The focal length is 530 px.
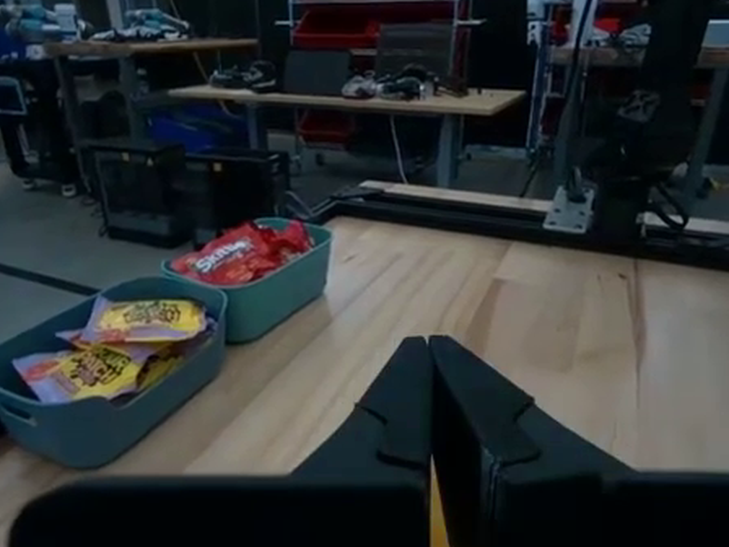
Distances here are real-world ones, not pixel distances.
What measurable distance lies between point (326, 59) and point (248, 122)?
821 millimetres

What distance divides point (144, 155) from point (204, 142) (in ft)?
1.80

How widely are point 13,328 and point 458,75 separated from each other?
241.0cm

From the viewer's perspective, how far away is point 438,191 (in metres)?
0.83

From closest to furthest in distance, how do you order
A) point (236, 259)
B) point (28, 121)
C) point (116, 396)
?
point (116, 396) < point (236, 259) < point (28, 121)

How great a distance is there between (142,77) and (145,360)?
12.442 ft

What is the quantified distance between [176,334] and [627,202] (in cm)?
50.1

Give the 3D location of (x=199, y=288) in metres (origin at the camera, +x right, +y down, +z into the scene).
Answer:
(-0.131, 0.012, 0.420)

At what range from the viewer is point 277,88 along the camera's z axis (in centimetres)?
288.2

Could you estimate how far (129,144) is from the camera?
284.4cm

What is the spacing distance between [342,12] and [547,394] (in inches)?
142.27

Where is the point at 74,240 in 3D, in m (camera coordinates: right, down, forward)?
(-1.628, -0.187, 2.959)

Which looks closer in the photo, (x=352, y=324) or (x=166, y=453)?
(x=166, y=453)

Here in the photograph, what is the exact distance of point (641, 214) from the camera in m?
0.60

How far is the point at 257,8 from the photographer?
4.10 m

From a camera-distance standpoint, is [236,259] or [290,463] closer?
[290,463]

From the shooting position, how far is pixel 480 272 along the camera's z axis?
0.58 metres

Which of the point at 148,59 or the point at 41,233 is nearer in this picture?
the point at 41,233

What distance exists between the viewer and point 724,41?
2.71 metres

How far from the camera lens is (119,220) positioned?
9.813 feet

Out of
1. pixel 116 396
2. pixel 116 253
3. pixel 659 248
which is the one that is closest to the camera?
pixel 116 396

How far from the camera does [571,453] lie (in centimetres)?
6.0

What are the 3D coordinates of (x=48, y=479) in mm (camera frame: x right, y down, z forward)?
(-192, 125, 319)
